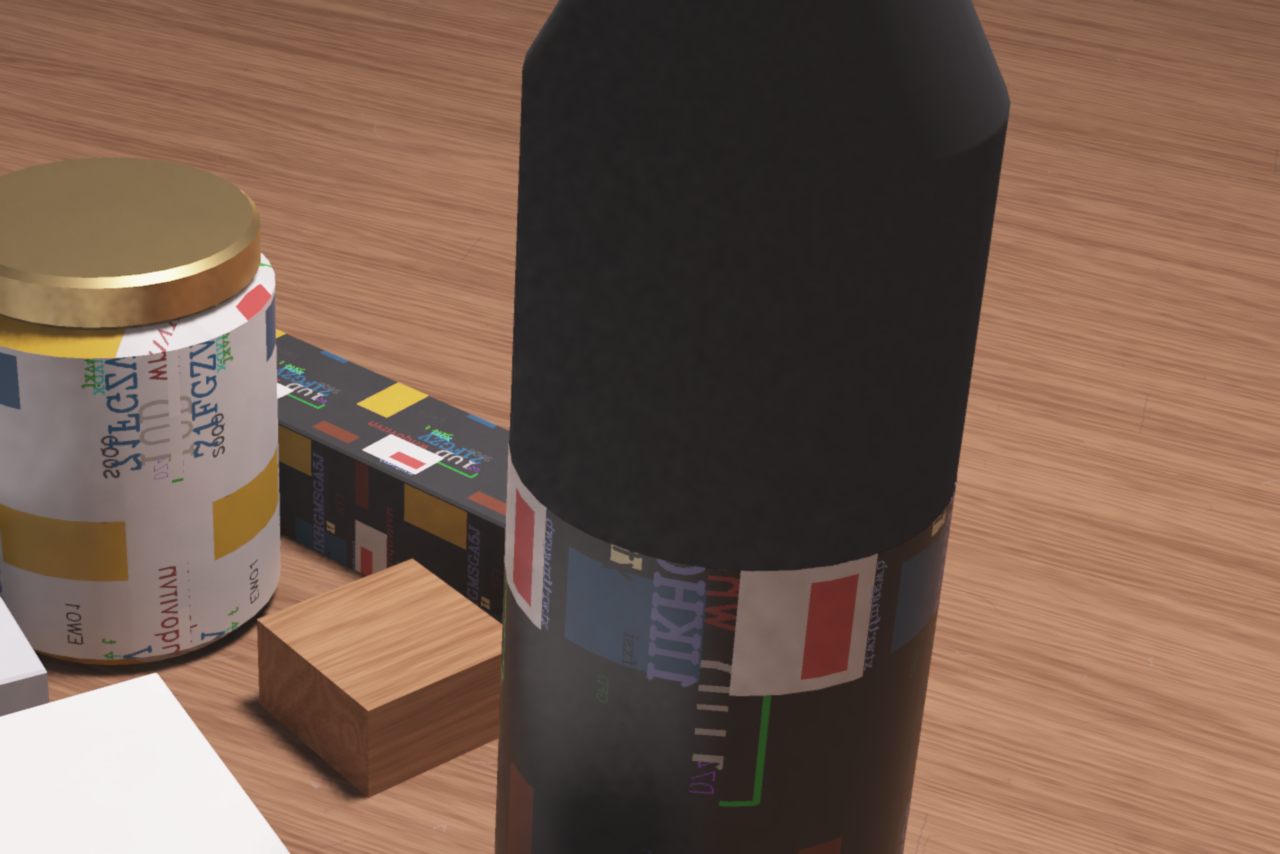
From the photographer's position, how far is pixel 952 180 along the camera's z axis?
39.7cm

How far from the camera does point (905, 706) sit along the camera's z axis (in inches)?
18.08

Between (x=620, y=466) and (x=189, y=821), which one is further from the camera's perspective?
(x=189, y=821)

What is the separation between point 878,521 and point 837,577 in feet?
0.042

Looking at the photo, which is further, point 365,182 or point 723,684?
point 365,182

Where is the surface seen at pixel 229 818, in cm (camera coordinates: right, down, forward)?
(-8.6, 8.2, 48.7)

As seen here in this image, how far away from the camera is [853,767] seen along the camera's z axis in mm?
453

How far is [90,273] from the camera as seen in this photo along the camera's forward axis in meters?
0.592

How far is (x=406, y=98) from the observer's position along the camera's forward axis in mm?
1031

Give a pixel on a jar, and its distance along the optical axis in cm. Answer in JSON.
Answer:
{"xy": [135, 409], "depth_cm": 60.4}

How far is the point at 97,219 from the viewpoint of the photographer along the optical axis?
2.034ft

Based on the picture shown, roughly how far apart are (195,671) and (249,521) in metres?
0.044

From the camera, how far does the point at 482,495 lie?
2.170 ft

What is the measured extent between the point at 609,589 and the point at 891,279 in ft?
0.263

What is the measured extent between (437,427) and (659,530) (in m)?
0.282

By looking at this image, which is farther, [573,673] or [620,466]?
[573,673]

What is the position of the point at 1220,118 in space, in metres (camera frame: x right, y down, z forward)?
(0.265, -0.141, 1.067)

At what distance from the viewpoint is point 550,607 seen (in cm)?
44.4
